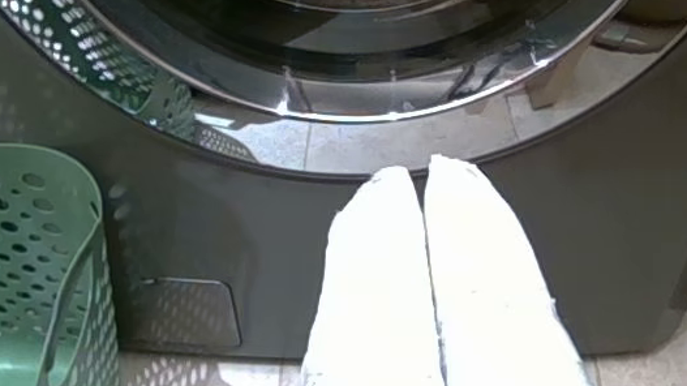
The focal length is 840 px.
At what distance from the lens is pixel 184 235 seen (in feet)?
2.43

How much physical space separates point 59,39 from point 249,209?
0.21 meters

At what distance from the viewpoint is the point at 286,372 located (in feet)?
2.91

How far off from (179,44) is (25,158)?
0.18 meters

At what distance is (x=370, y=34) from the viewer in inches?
22.84

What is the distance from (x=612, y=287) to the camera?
2.570ft

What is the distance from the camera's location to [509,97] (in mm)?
596

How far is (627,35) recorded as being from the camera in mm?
569

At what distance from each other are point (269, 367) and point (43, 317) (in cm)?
23.1

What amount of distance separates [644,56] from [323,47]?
220 mm

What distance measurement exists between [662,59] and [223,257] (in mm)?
399

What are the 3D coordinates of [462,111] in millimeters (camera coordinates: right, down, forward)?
(84, -58, 604)

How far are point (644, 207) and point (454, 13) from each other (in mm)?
262

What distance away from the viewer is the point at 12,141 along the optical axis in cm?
68.0

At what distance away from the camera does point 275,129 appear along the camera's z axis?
62.4cm

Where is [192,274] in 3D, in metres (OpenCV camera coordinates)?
(-0.138, 0.075, 0.779)

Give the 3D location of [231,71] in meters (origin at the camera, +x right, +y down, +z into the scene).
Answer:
(-0.078, -0.085, 0.597)

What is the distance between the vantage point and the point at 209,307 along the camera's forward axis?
81.4 centimetres
